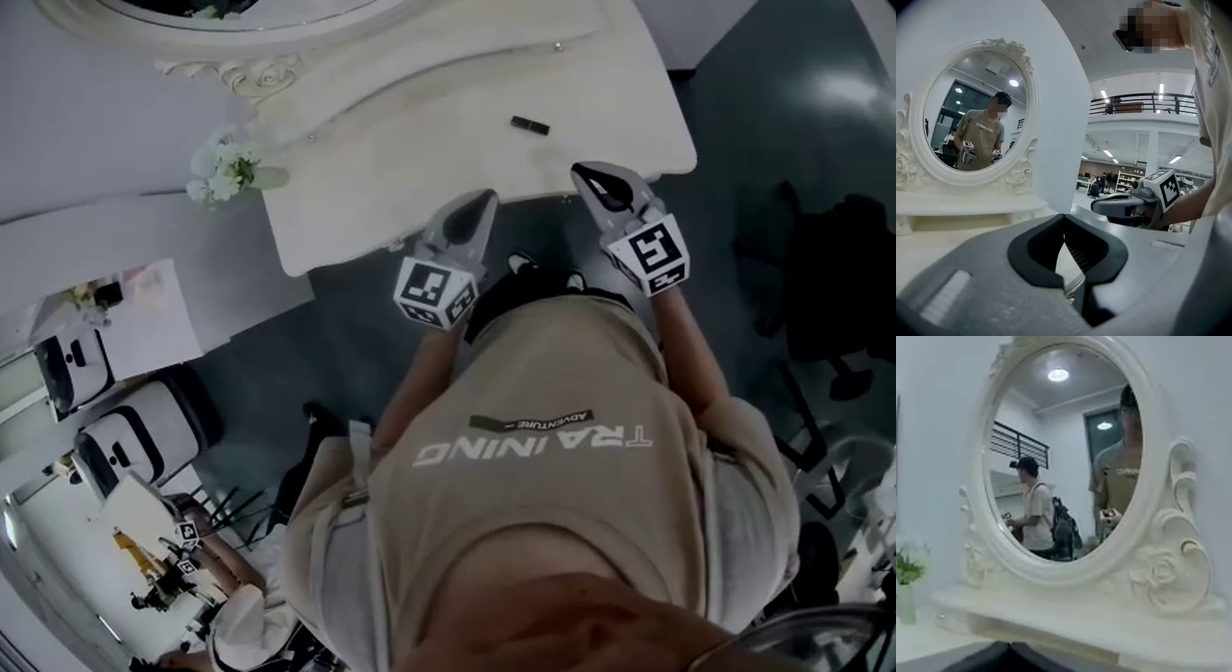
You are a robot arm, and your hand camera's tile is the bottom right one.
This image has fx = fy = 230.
- Looking at this photo, would you say the low shelf @ (1102, 620) is nearer to the camera than the spot at pixel (1008, 497)?
A) No
B) Yes
- B) Yes
- The spot at pixel (1126, 573) to the low shelf @ (1102, 620), how far?
A) 22.2 centimetres
B) 46.0 centimetres
C) 10.7 centimetres
D) 5.2 centimetres
- C) 10.7 centimetres
- What's the distance from my viewpoint to the spot at pixel (1126, 573)?
A) 146.6 centimetres
B) 46.4 centimetres
C) 82.5 centimetres
- B) 46.4 centimetres
- The spot at pixel (976, 428) or the spot at pixel (1091, 445), which one's closer?
A) the spot at pixel (1091, 445)
B) the spot at pixel (976, 428)
- A) the spot at pixel (1091, 445)
- Please report the distance between the lens and the spot at pixel (1204, 496).
A) 41.1 centimetres
B) 81.2 centimetres
- A) 41.1 centimetres
- Say which is more distant from the camera: the spot at pixel (945, 646) or the spot at pixel (979, 574).
A) the spot at pixel (945, 646)
B) the spot at pixel (979, 574)
- B) the spot at pixel (979, 574)
